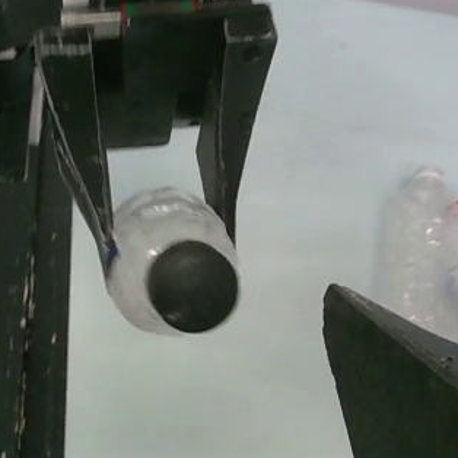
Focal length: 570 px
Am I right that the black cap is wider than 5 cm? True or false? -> false
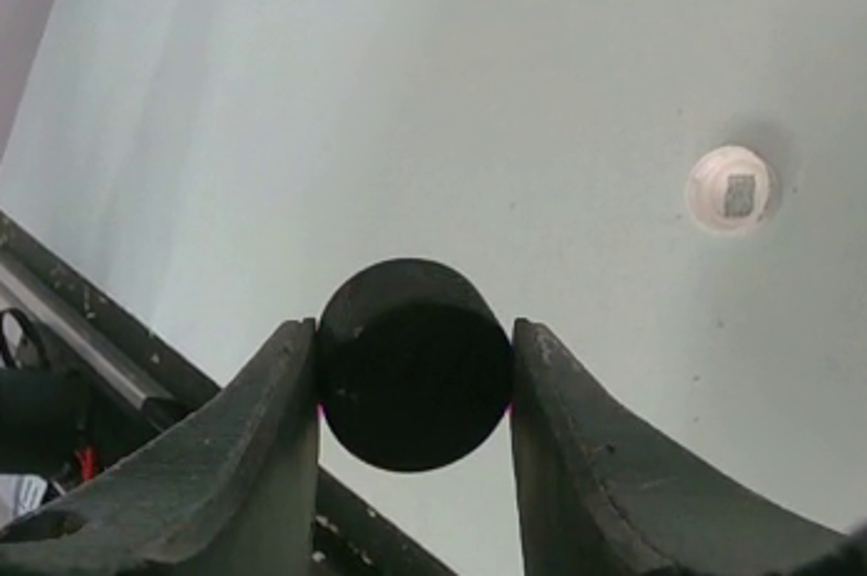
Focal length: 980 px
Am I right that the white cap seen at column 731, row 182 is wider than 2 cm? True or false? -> true
